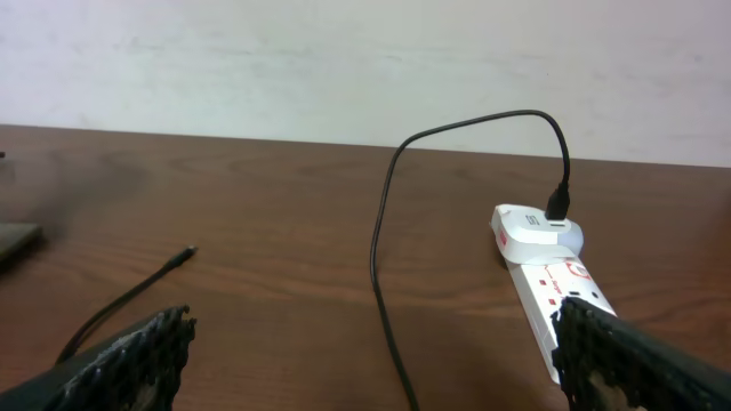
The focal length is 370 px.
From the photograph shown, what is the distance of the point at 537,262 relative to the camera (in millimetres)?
332

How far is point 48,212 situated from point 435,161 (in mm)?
504

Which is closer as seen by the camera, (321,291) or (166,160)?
(321,291)

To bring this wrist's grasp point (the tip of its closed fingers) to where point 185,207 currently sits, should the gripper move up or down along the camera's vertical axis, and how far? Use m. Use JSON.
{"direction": "up", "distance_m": 0.031}

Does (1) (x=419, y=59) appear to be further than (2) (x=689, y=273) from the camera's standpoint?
Yes

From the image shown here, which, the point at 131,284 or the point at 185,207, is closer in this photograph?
the point at 131,284

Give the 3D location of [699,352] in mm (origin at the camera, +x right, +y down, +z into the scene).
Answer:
(267, 117, 291)

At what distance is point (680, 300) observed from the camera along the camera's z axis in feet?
1.105

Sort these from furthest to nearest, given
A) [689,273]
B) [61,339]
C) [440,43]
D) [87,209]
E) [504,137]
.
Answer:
[504,137] > [440,43] > [87,209] > [689,273] > [61,339]

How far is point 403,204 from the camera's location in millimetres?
460

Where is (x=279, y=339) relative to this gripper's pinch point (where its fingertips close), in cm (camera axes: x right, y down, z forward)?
(-6.5, 7.1, 19.4)

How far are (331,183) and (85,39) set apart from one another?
452 mm

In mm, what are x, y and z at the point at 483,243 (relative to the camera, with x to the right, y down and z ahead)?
(130, 42, 395)

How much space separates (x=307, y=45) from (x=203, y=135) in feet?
0.777

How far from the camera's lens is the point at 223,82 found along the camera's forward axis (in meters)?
0.578

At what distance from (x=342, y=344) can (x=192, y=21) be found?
50.9 cm

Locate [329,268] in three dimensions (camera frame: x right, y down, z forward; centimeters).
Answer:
(-3.2, 6.3, 35.9)

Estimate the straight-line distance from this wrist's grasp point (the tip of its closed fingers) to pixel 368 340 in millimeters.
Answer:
207

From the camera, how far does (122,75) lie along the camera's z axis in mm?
587

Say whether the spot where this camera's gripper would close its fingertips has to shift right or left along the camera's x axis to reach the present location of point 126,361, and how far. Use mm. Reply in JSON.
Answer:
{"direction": "left", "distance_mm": 47}

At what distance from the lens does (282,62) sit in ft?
1.819

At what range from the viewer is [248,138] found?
2.042ft

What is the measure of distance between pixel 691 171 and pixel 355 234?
54.5 centimetres

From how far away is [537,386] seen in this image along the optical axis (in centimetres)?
25.9

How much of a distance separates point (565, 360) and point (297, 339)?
0.780 feet

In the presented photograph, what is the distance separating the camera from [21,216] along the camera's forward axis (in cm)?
42.3

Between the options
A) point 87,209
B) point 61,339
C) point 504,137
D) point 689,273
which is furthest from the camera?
point 504,137
